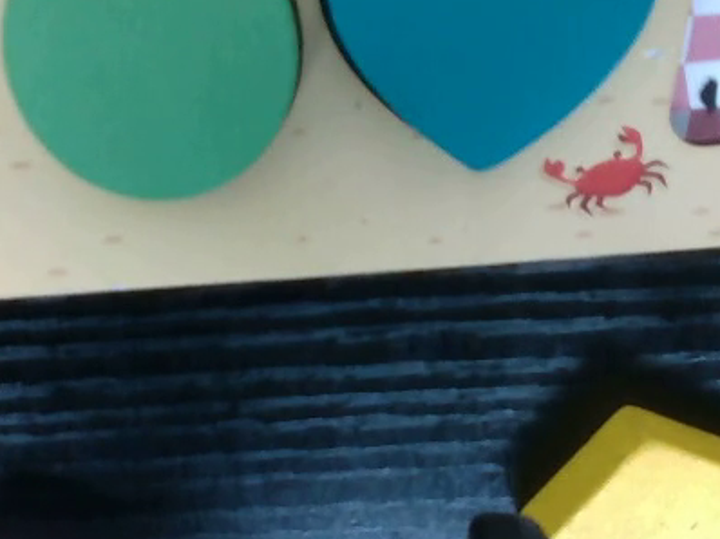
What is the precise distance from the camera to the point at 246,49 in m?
0.124

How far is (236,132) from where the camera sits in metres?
0.127

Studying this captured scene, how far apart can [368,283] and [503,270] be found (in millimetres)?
18

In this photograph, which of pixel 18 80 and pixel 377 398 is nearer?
pixel 18 80

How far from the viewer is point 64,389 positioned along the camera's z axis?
150mm

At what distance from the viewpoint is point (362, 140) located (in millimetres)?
134

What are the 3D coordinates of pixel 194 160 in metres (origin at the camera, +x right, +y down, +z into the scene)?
(-0.019, -0.013, 0.128)

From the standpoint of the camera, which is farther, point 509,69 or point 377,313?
point 377,313

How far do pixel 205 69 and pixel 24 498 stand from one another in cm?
7.0

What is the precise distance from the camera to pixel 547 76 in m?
0.125

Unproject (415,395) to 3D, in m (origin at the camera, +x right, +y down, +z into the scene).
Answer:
(0.008, 0.017, 0.150)

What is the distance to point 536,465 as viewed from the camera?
6.03 inches

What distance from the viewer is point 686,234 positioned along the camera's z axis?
0.137m

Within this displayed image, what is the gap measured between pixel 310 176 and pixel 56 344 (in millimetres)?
43

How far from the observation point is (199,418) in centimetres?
15.2

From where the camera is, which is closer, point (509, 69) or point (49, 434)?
point (509, 69)

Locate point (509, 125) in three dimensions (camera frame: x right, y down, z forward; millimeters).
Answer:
(17, -16, 127)

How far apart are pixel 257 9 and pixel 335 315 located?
0.043 m

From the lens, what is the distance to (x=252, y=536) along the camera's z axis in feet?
0.513

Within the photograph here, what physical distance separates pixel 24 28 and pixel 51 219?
25 millimetres
